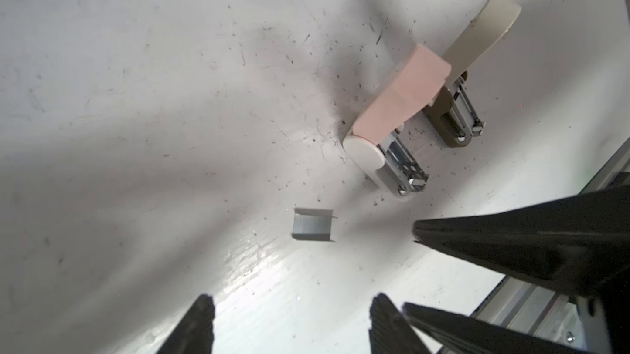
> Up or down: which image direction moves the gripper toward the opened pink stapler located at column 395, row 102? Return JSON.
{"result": "up"}
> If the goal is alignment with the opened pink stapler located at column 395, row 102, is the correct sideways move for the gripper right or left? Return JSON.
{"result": "right"}
